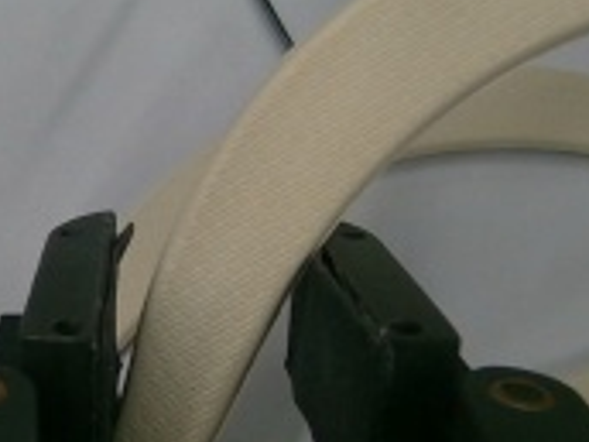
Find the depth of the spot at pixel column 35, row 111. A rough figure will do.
6 in.

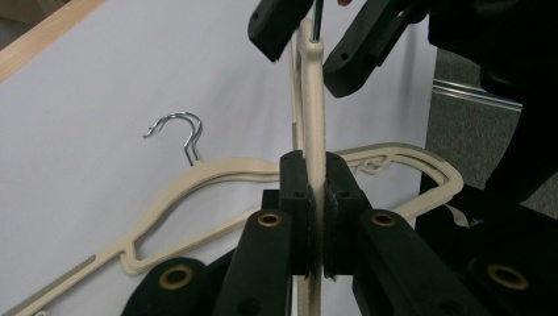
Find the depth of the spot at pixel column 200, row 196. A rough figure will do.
10 in.

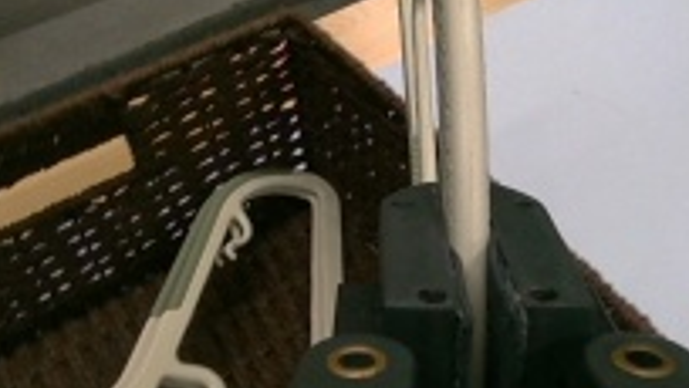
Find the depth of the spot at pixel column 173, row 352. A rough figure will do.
12 in.

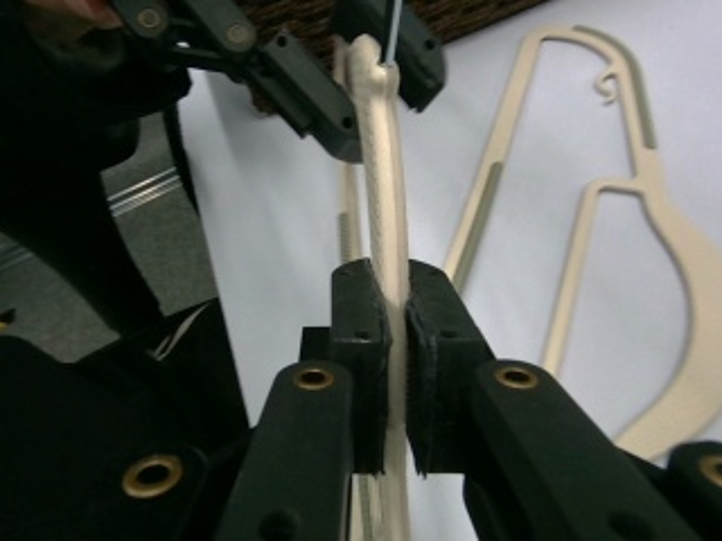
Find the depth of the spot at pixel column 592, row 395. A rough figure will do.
8 in.

